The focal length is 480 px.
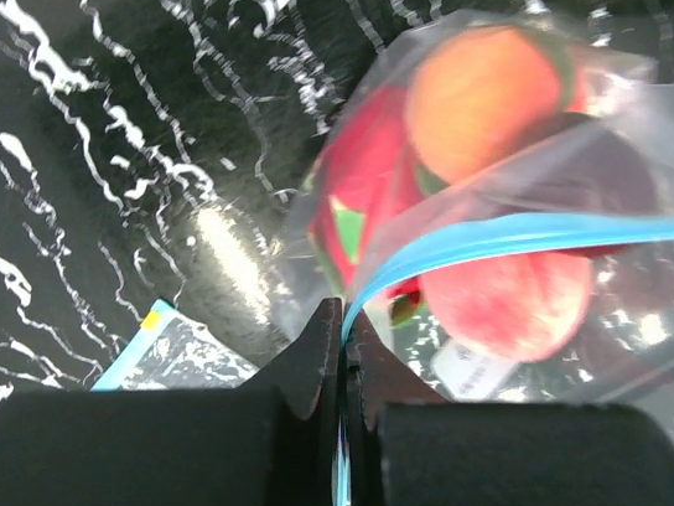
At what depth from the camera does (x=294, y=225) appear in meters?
0.34

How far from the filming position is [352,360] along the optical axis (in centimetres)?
9.9

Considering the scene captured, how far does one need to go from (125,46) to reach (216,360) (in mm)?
220

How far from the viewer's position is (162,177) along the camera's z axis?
1.057ft

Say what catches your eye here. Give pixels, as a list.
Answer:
- blue-green zipper (549, 235)

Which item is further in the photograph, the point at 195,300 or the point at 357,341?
the point at 195,300

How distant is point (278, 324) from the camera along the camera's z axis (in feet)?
1.17

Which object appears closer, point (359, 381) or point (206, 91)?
point (359, 381)

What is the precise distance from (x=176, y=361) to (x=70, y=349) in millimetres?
75

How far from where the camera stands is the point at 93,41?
29.7cm

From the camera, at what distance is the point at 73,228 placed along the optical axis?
32.7cm

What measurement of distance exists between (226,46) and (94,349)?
0.23m

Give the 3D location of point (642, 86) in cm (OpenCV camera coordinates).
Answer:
(21.3, -11.6, 32.6)

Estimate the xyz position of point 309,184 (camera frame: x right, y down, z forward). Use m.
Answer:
(-0.019, -0.047, 0.331)

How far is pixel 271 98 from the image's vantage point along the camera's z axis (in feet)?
1.03

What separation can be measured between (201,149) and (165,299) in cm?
10.9

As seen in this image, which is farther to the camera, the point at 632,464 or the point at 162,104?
the point at 162,104

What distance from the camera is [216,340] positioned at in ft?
1.17
